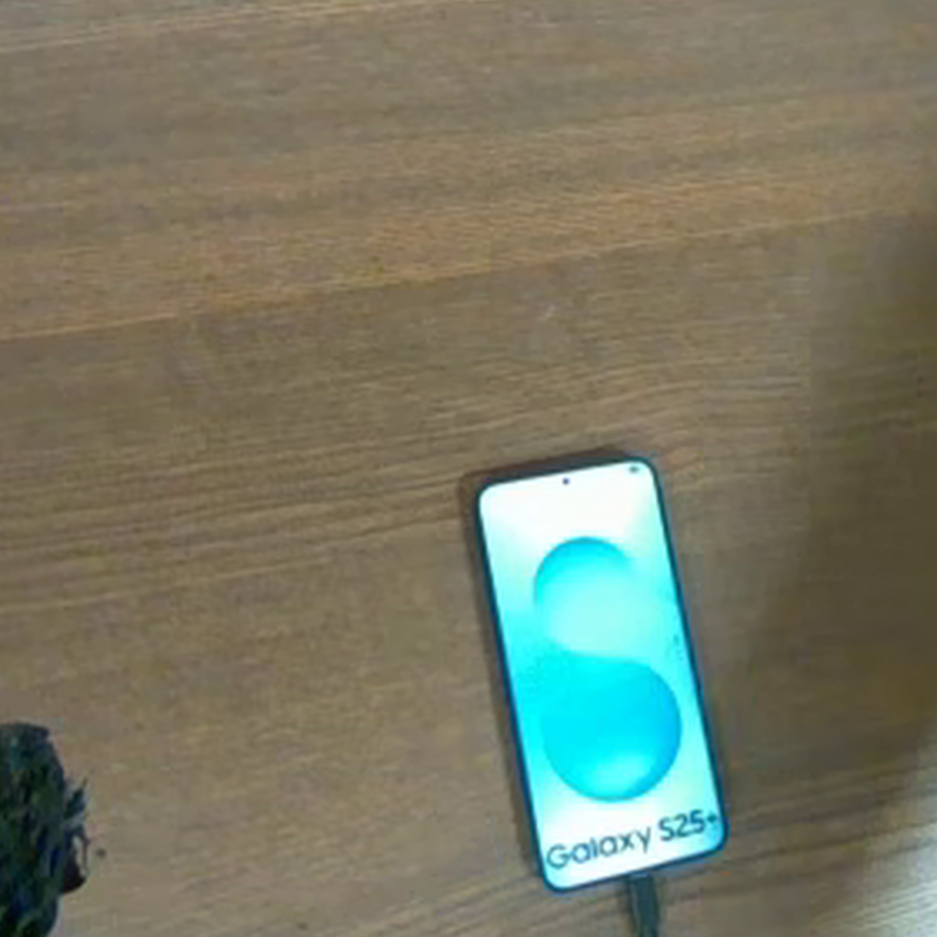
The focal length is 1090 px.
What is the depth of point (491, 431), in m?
0.444
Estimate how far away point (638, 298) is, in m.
0.468
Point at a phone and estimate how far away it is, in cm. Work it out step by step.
Pixel: (615, 745)
Edges: (560, 466), (638, 872)
Size in the image = sqrt((638 - 560)^2 + (872 - 466)^2) = 413 px
Physical size ≈ 15.9 cm
Distance from the camera = focal length * physical size / size in the image = 1090 * 15.9 / 413 = 42.0 cm
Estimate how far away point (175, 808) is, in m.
0.392
